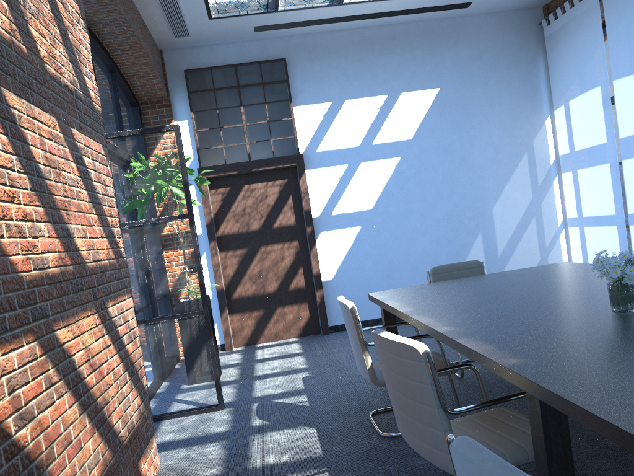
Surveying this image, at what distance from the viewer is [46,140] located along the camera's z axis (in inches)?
99.1

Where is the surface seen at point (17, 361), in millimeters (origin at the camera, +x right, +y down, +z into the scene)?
(-1049, 356, 1923)

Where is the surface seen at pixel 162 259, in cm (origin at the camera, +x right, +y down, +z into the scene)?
(-131, 0, 466)

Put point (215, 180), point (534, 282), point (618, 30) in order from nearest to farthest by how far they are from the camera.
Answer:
1. point (534, 282)
2. point (618, 30)
3. point (215, 180)

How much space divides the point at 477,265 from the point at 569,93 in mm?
3530

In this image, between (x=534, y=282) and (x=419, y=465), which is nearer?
(x=419, y=465)

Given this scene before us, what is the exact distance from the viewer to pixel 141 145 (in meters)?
4.61

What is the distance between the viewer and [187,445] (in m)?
3.99

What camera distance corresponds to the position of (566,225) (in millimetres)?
7748

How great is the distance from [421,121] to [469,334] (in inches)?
213

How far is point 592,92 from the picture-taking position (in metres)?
6.68

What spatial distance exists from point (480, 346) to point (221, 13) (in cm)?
535

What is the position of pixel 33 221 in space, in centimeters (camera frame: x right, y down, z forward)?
(-116, -16, 224)

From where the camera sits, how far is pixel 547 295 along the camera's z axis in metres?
3.34

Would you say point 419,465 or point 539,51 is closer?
point 419,465

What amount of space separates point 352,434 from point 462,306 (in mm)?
1163

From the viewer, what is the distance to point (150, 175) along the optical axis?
15.2 feet

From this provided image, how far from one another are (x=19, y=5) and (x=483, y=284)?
3409 millimetres

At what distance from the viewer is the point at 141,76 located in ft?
21.2

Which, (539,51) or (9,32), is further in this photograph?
(539,51)

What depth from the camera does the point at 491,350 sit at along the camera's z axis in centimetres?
228

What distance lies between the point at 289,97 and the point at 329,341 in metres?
3.22

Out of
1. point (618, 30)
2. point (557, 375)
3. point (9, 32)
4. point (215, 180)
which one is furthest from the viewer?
point (215, 180)
